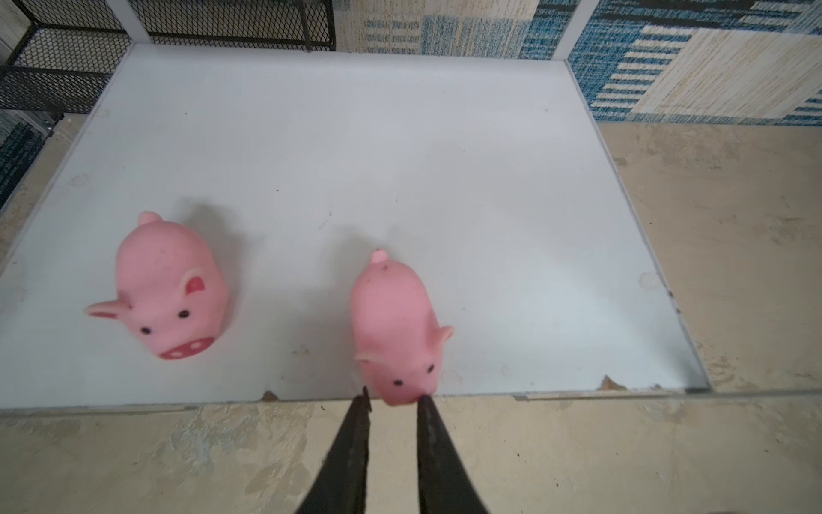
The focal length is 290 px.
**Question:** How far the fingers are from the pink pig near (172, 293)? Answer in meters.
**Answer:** 0.081 m

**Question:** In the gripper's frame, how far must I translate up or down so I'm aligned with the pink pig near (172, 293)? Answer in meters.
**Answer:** up by 0.033 m

